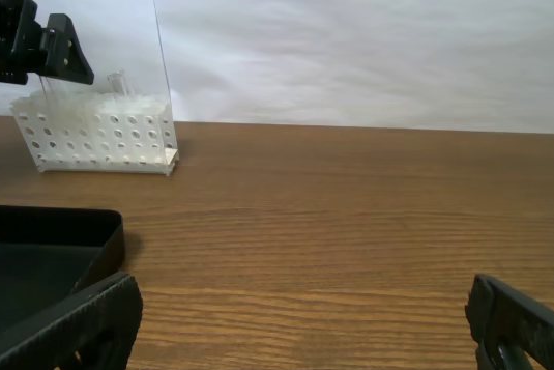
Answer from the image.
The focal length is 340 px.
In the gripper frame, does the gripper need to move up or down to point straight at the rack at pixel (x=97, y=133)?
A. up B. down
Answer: B.
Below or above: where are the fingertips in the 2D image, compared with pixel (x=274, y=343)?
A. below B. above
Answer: B.
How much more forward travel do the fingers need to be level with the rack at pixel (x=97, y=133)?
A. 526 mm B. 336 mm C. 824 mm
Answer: B.
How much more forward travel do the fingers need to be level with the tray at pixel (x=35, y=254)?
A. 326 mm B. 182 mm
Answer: B.
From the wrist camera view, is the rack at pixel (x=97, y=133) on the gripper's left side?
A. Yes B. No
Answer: A.
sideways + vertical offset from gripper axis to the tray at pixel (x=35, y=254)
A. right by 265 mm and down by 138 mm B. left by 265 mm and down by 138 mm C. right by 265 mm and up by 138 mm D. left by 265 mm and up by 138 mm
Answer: B.
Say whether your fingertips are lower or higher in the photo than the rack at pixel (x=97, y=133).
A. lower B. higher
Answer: A.
